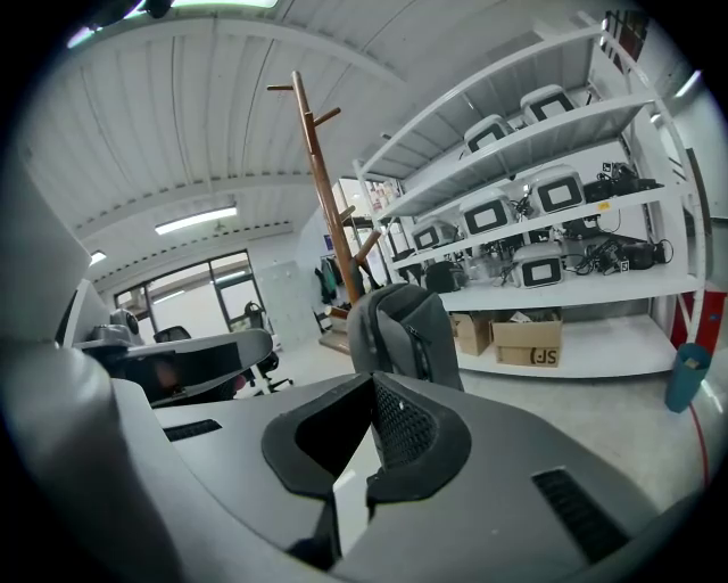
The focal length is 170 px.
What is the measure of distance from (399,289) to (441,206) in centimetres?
144.7

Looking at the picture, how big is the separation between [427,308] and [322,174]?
344 mm

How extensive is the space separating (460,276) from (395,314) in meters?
1.25

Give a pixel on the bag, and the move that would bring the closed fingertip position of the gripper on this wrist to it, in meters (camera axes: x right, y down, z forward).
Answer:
(404, 331), offset (0.047, 0.000, 0.102)

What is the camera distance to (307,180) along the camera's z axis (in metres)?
2.36

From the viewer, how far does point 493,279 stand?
3.873 feet

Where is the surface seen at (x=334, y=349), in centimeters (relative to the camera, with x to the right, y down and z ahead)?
(-59.1, 94.2, 261.6)

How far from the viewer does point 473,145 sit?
73.9 cm

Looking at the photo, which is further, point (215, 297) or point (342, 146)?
point (215, 297)

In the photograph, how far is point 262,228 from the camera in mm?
3461

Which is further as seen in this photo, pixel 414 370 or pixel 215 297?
pixel 215 297

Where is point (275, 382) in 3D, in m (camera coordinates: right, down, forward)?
(-1.291, 1.237, 1.966)

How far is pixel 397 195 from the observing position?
1.23 m

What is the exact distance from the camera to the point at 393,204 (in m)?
1.14

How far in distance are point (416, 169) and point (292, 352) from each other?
348.4cm

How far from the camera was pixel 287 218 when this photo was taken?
3.55 meters

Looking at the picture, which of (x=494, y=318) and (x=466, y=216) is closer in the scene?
(x=466, y=216)

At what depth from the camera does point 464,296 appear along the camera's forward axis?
110.1 cm

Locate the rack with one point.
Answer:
(331, 195)
